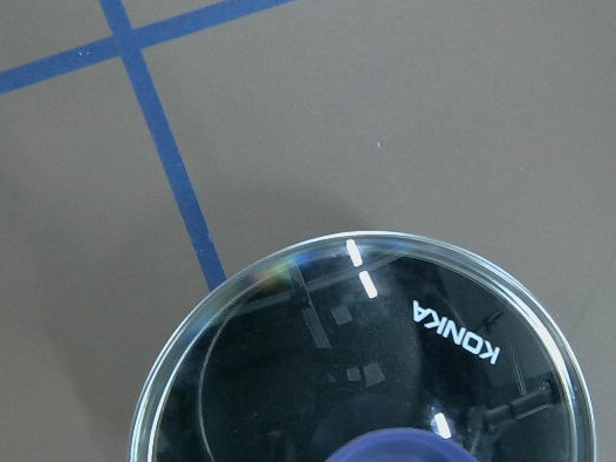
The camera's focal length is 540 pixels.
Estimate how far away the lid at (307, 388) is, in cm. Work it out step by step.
Real size ≈ 17.1 cm
Edges: (144, 388), (584, 388)
Apparent size = 584 - 144 = 440 px
Depth = focal length * real size / apparent size = 540 * 17.1 / 440 = 21.0 cm
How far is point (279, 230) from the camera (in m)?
0.279
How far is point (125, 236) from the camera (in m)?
0.270
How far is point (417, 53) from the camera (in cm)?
28.4
